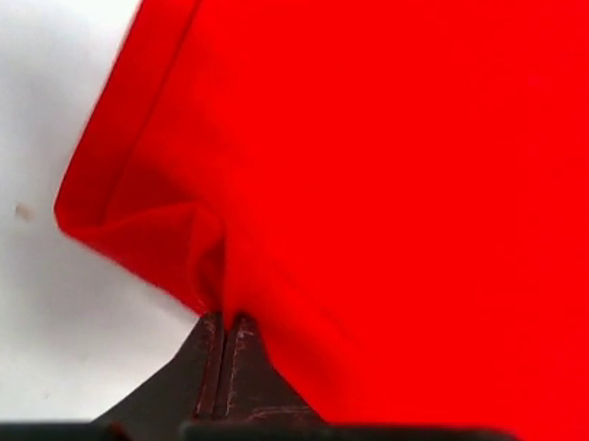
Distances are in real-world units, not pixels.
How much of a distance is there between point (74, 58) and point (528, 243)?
17.8 cm

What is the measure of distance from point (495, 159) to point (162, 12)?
12.5 centimetres

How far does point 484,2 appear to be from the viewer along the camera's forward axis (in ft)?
0.626

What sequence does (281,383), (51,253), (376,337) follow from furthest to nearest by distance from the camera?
(376,337) > (51,253) > (281,383)

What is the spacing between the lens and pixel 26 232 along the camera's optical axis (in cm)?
18.7

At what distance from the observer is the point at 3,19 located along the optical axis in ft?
0.527

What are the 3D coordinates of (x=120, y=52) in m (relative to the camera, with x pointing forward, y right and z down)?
(0.172, -0.053, -0.051)

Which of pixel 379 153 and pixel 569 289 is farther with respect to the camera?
pixel 569 289

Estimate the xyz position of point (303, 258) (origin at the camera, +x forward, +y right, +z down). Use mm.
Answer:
(210, 3, 14)

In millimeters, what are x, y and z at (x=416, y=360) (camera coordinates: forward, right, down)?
(240, 51, 59)

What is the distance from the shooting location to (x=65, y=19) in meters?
0.164

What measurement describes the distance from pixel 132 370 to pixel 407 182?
0.128 metres

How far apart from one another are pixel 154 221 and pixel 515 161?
0.430 feet

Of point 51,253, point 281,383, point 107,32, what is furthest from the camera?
point 51,253

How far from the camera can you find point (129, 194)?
18.8cm

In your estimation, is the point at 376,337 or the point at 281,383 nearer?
the point at 281,383

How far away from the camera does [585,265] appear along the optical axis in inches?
9.39

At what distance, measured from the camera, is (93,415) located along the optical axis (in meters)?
0.223

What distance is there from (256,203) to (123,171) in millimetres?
46

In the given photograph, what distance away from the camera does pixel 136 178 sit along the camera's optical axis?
18.7 cm

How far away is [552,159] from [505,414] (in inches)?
4.81

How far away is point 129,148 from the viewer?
18.3 cm

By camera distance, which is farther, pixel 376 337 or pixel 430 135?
pixel 376 337
